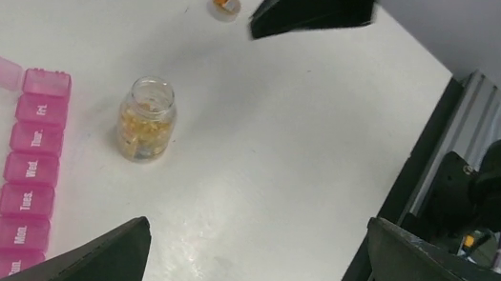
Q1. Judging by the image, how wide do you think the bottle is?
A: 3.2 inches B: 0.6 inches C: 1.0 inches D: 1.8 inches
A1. D

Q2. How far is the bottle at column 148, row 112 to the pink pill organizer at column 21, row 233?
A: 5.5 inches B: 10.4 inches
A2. A

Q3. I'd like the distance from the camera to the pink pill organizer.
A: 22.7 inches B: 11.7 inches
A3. B

